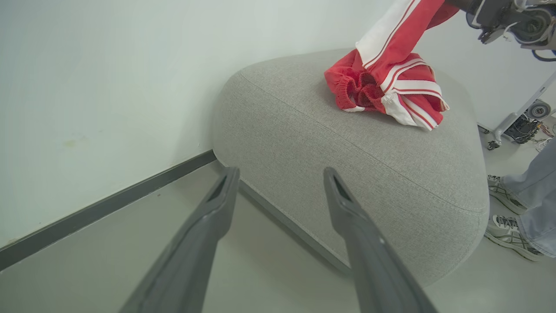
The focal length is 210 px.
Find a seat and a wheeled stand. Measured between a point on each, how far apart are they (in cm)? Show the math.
Seat: at (347, 156), depth ≈ 34.7 cm
Wheeled stand: at (502, 128), depth ≈ 139.3 cm
Gap across the image ≈ 146.6 cm
Depth gap = 139.3 − 34.7 = 104.6 cm
Total distance = √(gap across the image² + depth gap²) = √(146.6² + 104.6²) = 180.1 cm
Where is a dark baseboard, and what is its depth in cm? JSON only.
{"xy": [108, 208], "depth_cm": 45.8}
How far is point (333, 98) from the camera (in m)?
0.39
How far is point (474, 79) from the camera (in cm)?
131.4
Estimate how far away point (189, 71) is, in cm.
43.0
